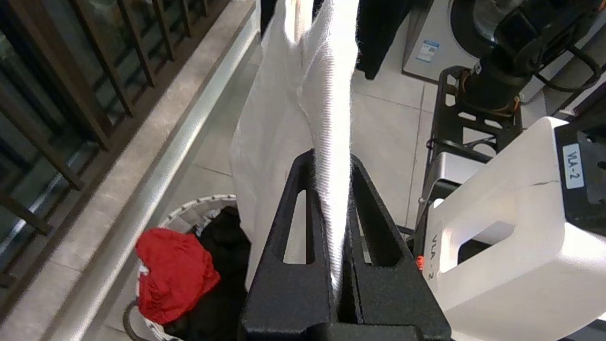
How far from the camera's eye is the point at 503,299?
0.31 metres

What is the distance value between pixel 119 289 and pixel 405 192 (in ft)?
3.41

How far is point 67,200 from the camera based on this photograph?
845mm

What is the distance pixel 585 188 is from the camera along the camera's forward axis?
24.3 centimetres

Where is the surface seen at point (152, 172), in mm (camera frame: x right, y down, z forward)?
(-446, 6, 1013)

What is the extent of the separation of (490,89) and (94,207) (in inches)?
37.26

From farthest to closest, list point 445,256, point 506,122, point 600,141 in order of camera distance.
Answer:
1. point 506,122
2. point 445,256
3. point 600,141

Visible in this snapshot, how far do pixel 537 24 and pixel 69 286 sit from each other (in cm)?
103.0

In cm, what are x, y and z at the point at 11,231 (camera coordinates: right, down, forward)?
(-67.4, 14.2, 77.7)

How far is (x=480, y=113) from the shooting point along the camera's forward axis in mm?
619

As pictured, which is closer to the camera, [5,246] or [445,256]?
[445,256]

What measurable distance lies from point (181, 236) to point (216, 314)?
19.5cm

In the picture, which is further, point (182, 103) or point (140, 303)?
point (182, 103)

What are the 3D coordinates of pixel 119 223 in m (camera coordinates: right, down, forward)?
(-0.491, 0.142, 0.914)

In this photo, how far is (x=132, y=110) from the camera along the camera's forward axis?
99.3cm

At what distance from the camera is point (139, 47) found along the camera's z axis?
0.95 meters

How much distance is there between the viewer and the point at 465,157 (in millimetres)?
557

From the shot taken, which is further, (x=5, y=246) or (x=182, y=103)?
(x=182, y=103)

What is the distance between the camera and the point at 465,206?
16.37 inches

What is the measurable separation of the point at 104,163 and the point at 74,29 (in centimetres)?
33.4

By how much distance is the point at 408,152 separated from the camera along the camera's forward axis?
1.45 meters

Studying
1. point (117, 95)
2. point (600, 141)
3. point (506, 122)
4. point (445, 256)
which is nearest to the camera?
point (600, 141)

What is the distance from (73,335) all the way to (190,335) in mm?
416
